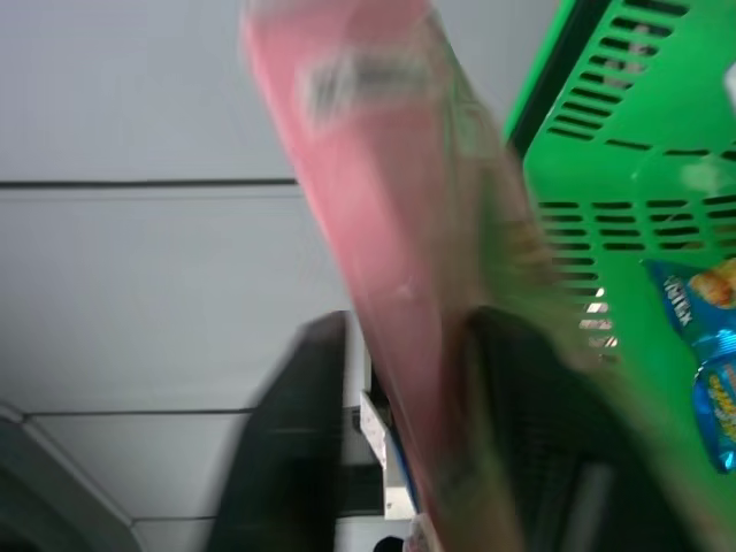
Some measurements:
Q1. Need the closer of the blurred carton at <391, 230> and the point at <713, 380> to the camera. Answer in JSON.
A1. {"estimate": "blurred carton"}

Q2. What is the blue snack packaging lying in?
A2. A green basket

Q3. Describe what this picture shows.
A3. A blurry pink object is held up close between dark gripper fingers, with a slotted green container holding shiny blue packaging on the right and pale grey panels on the left.

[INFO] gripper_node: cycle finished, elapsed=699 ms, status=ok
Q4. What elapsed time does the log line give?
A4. 699 ms

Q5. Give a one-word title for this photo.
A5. Groceries

